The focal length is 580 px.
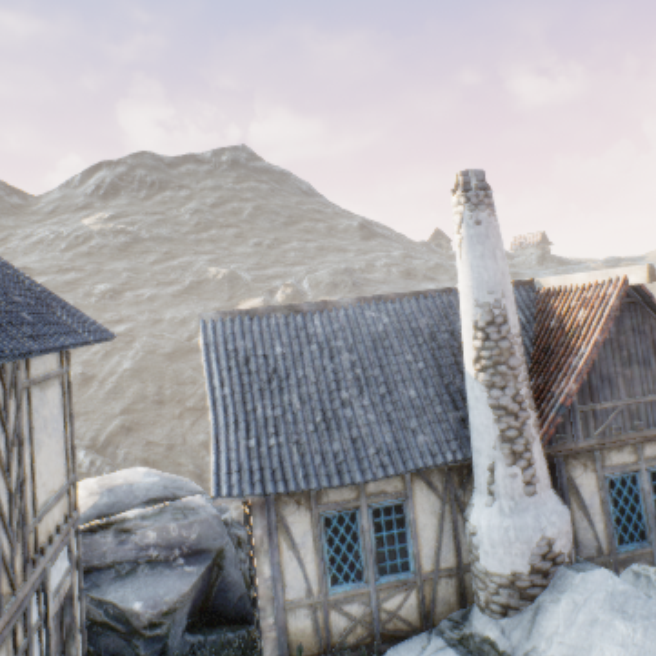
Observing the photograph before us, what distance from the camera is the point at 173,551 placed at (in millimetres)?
11992

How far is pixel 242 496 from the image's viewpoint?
1002 centimetres

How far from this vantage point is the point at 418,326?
12.5 meters

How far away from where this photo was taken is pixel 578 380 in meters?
10.4

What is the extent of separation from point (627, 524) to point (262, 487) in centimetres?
661

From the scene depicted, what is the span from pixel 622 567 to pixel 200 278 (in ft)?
209

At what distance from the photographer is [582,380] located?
10.8 m

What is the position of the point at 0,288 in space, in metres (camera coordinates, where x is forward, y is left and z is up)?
(7.99, 4.52, 0.59)

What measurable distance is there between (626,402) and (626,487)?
1.55 metres

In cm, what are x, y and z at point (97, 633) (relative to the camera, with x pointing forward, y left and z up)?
(1128, 413, -533)

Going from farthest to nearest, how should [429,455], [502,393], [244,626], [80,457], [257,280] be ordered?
[257,280] → [80,457] → [244,626] → [429,455] → [502,393]

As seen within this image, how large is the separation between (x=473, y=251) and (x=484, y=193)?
1.07 metres

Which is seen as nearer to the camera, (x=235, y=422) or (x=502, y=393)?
(x=502, y=393)

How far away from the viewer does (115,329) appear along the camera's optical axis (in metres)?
55.0

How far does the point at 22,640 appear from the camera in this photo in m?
7.37

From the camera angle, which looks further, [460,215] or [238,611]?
[238,611]

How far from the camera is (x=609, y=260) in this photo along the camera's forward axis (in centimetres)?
7433

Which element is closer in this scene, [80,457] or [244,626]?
[244,626]

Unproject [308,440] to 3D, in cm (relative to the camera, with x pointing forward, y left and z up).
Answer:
(1066, 36, -190)

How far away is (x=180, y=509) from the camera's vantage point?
40.3 ft

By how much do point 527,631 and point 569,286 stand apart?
6379 mm

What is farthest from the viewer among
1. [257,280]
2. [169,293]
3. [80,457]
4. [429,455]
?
[257,280]

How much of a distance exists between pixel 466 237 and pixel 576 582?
18.4ft
